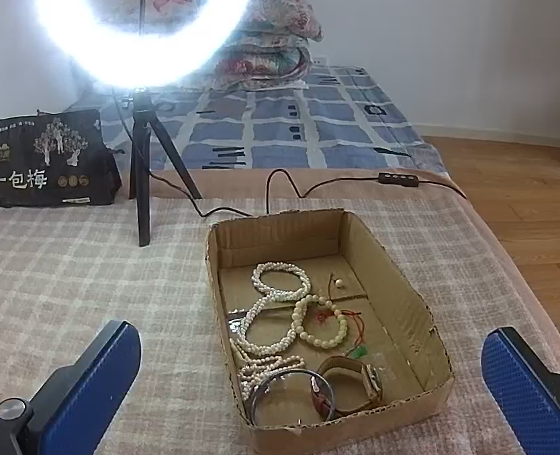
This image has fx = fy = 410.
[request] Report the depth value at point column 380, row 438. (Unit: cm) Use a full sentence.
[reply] The camera sees point column 380, row 438 at a depth of 30.1 cm.
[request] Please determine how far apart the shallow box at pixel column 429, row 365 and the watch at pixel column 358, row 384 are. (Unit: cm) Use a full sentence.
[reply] The estimated distance from the watch at pixel column 358, row 384 to the shallow box at pixel column 429, row 365 is 6.5 cm.
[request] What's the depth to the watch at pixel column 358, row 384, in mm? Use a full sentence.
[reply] The watch at pixel column 358, row 384 sits 344 mm from the camera.
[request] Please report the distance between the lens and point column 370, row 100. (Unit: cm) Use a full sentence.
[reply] The camera sees point column 370, row 100 at a depth of 120.0 cm.
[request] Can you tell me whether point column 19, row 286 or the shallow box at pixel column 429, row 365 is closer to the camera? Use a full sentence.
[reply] Of point column 19, row 286 and the shallow box at pixel column 429, row 365, the camera is closer to the shallow box at pixel column 429, row 365.
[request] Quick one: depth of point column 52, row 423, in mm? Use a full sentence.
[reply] The range from the camera to point column 52, row 423 is 68 mm.
